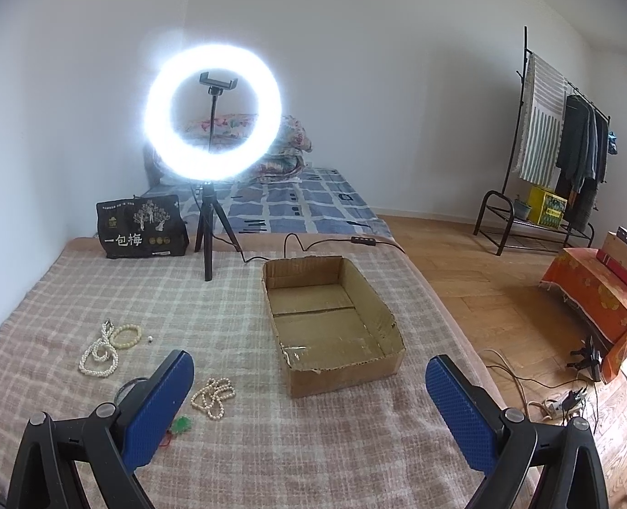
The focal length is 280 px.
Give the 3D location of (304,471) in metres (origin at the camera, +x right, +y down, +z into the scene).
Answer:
(-0.009, 0.242, 0.245)

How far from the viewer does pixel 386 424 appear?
0.999ft

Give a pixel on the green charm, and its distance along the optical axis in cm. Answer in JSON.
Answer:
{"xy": [181, 426], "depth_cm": 27.2}

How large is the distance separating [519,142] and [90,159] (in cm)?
229.9

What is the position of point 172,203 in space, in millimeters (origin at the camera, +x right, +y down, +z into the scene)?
(-324, -123, 583)

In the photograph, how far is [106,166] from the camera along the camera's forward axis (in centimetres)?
78.0

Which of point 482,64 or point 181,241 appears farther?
point 482,64

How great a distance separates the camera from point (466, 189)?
76.40 inches

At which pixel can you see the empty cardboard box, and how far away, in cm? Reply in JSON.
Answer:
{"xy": [333, 314], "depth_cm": 48.8}

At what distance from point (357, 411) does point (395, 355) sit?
0.090m

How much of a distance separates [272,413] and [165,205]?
0.507 meters

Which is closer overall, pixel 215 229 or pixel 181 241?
pixel 181 241

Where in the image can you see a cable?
(364,241)

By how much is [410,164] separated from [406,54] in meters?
0.792

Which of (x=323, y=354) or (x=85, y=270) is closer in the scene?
(x=323, y=354)

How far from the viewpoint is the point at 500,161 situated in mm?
1831

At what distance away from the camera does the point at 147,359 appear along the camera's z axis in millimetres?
354

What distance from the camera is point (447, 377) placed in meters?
0.085

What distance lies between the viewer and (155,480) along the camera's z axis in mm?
200

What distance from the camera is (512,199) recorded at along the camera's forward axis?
1748 millimetres
